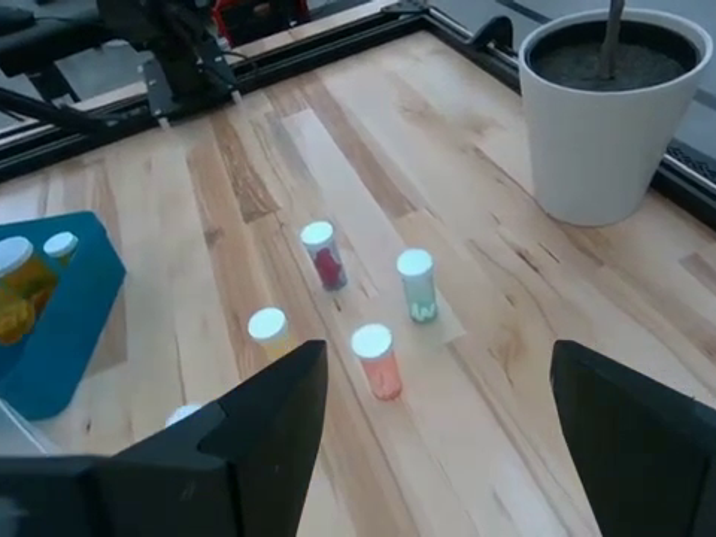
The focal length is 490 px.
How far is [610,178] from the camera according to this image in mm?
372

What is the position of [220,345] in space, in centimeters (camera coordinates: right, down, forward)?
(-11.6, 6.5, 42.0)

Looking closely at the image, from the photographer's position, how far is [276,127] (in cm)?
65.2

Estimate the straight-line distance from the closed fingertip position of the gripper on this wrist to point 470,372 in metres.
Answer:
0.259

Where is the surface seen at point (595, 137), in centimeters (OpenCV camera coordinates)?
(17.2, -9.4, 34.3)

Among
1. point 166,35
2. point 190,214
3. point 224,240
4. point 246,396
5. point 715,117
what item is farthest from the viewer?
point 715,117

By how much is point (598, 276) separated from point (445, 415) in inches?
6.78

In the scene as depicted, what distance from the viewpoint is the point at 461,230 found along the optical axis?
45.2 cm

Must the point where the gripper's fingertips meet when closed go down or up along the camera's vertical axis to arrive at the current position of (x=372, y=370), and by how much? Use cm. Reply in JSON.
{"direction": "down", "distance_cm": 4.8}

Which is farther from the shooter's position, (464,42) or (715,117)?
(715,117)

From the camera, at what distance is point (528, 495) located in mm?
288

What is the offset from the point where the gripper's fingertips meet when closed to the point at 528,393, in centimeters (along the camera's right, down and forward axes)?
(10.1, 6.7, 22.4)

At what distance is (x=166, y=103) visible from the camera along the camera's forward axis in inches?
27.88

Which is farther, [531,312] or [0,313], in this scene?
[0,313]

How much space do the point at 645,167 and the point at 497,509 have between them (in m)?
0.279

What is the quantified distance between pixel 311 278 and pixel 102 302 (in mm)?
193

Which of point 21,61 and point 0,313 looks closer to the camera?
point 0,313

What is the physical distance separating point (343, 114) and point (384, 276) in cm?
29.8

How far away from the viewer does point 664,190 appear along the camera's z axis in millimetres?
425

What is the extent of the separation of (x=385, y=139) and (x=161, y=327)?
0.322 meters

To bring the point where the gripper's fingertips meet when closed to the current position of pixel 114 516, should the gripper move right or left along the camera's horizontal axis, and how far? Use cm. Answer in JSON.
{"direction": "left", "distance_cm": 3.9}

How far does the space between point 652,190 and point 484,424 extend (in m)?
0.281

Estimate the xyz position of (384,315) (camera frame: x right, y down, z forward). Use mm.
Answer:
(22, 39, 404)

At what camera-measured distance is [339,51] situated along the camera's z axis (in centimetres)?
75.3

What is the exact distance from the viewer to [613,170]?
14.41 inches

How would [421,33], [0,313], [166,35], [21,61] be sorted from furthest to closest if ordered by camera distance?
[21,61]
[421,33]
[166,35]
[0,313]

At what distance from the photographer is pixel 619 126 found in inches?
12.99
